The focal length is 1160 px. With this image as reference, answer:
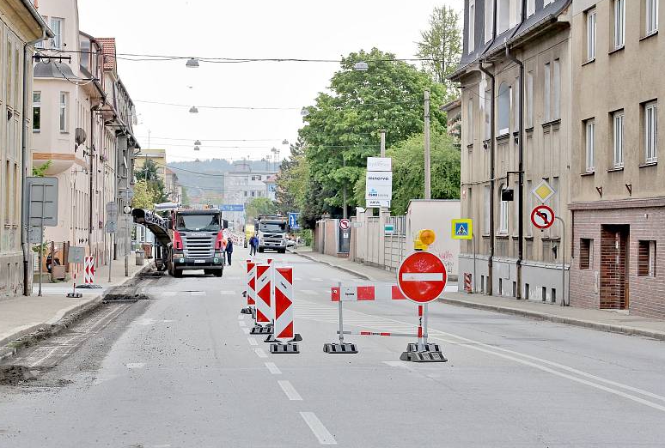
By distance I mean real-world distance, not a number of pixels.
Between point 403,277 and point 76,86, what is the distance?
3687 cm

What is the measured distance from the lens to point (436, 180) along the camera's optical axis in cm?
6798

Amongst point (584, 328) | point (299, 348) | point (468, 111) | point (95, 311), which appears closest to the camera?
point (299, 348)

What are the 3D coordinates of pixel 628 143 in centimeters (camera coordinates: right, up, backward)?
(682, 185, -2673)

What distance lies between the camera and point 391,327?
22148 millimetres

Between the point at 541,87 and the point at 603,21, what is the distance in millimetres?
5477

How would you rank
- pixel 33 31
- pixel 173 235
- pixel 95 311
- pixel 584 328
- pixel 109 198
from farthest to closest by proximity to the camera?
pixel 109 198, pixel 173 235, pixel 33 31, pixel 95 311, pixel 584 328

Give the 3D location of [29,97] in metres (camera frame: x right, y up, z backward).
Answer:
(-9.03, 3.78, -34.67)

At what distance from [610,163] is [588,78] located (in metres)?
2.67

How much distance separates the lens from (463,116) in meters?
42.7

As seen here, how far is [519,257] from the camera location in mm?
35539

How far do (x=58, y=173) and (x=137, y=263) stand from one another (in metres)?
16.2

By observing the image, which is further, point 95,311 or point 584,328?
point 95,311

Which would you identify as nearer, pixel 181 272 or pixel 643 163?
pixel 643 163

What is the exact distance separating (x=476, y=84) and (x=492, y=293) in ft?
25.4

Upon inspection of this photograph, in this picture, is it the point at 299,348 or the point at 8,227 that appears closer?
the point at 299,348

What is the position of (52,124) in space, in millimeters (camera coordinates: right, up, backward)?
(-11410, 4084, -47427)

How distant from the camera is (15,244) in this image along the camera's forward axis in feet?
108

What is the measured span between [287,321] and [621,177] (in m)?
13.2

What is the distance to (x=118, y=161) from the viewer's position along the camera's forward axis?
77.6 metres

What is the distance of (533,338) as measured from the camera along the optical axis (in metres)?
20.0

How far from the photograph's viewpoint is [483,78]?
131 feet

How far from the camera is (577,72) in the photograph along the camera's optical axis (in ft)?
99.6
